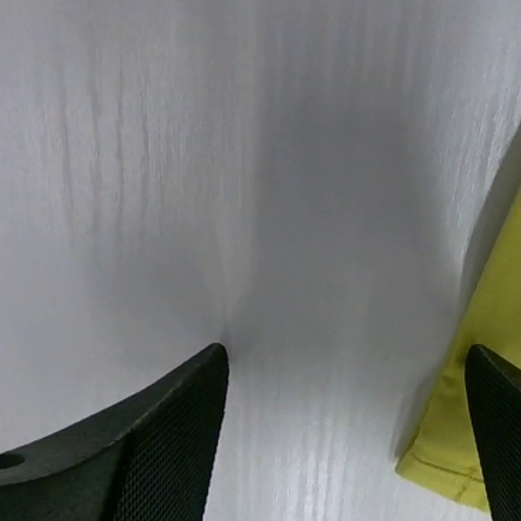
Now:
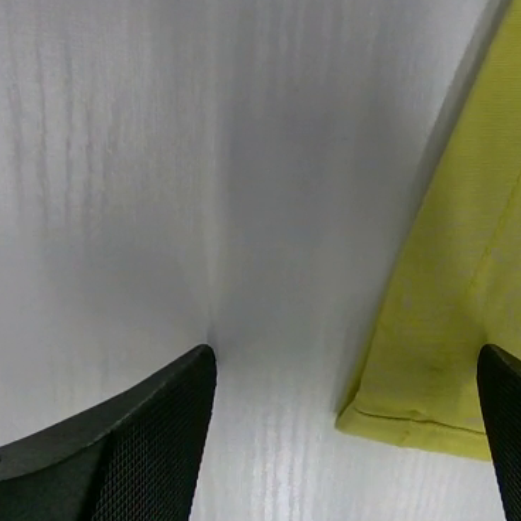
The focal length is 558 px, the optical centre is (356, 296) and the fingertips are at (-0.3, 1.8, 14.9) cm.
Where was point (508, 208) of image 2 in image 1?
out of view
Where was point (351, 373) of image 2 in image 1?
[413, 419]
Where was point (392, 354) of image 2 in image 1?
[453, 406]
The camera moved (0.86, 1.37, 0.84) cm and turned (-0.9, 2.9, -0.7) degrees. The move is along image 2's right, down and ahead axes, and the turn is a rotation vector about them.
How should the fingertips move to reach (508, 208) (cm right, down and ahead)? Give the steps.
Same point in image 1: out of view, so can't triangulate
Depth by eye ≈ 13.2 cm
Right of the camera = (x - centre x) × depth / focal length = (508 - 356) × 13.2 / 558 = 3.6 cm
Down from the camera = (y - centre y) × depth / focal length = (208 - 296) × 13.2 / 558 = -2.1 cm
Offset = (right, down, depth) - fingertips = (3.6, -2.1, 13.2) - (-0.3, 1.8, 14.9) = (3.9, -3.9, -1.7) cm
If I closed now, would that point be between the fingertips? no
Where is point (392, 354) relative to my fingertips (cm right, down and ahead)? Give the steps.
Same point in image 1: (453, 406)
Lens distortion: small
Without the rotation = (453, 406) rotated by (0.9, -2.9, 0.7) degrees = (423, 397)
Shift in y = 397 - 354 = 43 px
Pixels from centre = 397 - 296 = 101 px
Depth = (focal length × move down - pixels from centre × move ahead) / shift = (558 × 1.37 - 101 × 0.84) / 43 = (764.46 - 84.84) / 43 = 679.62 / 43 = 15.8 cm
Right of the camera = (x - centre x) × depth / focal length = (392 - 356) × 15.8 / 558 = 1.0 cm
Down from the camera = (y - centre y) × depth / focal length = (354 - 296) × 15.8 / 558 = 1.6 cm
Offset = (right, down, depth) - fingertips = (1.0, 1.6, 15.8) - (-0.3, 1.8, 14.9) = (1.3, -0.2, 0.9) cm
If I closed now, would that point be between the fingertips? maybe
